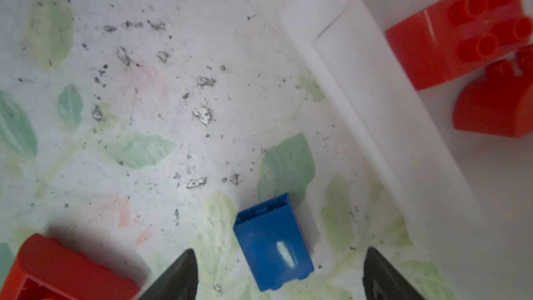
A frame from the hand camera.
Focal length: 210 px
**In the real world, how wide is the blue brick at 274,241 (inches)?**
1.3 in

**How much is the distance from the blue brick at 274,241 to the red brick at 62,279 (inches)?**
Approximately 4.5 in.

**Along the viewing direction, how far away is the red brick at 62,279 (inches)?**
Roughly 4.4 in.

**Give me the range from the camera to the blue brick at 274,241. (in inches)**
Roughly 4.6 in.

